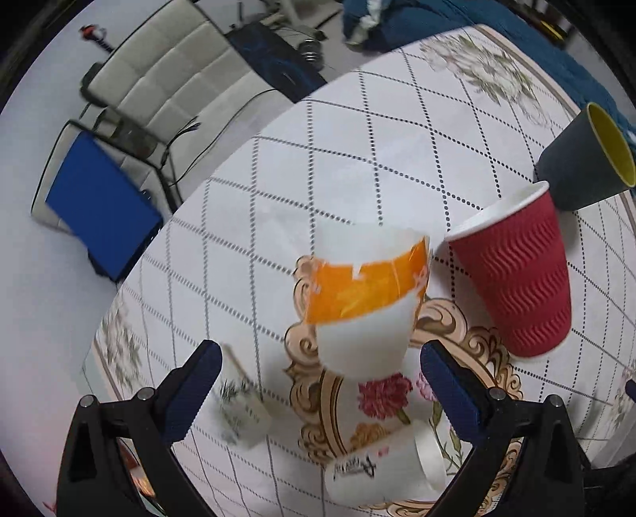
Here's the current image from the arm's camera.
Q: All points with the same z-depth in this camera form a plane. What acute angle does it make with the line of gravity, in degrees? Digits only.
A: 76
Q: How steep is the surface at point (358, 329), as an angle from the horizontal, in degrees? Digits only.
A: 18
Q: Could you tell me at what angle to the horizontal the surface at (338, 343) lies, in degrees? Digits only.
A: 21
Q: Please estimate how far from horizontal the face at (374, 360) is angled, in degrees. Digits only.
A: 19
